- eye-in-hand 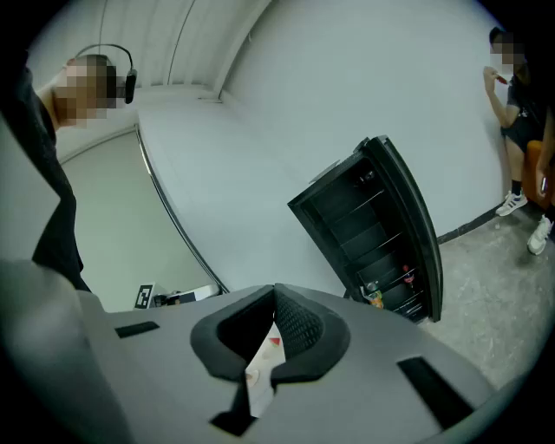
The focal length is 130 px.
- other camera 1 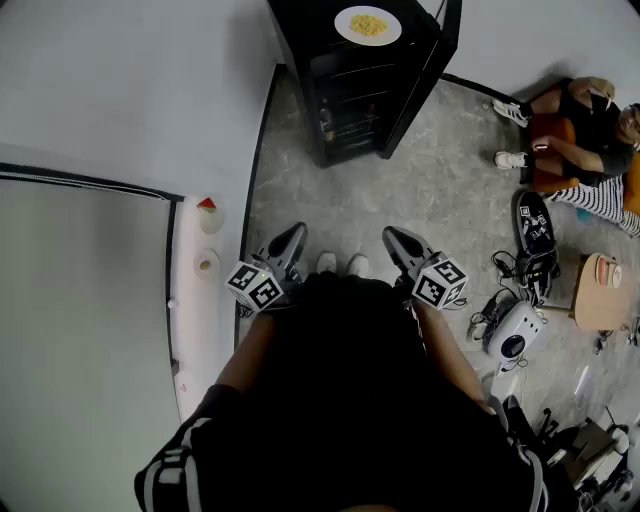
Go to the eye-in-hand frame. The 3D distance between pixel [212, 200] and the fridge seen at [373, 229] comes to 102 cm.
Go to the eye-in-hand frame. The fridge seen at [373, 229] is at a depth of 69 cm.
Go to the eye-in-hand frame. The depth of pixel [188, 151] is 81 cm.
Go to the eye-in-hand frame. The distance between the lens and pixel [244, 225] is 86 cm.
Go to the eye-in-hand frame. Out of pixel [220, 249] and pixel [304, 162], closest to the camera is pixel [220, 249].
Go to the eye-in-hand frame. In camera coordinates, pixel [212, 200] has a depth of 80 cm.
